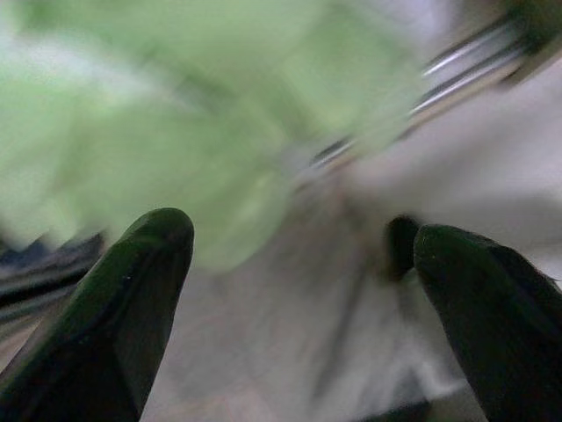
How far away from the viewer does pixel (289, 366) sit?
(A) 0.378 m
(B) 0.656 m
B
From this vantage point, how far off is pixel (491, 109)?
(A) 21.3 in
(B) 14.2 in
A
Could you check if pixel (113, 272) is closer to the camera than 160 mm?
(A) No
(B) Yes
B
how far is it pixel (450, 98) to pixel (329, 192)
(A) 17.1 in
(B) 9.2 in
B
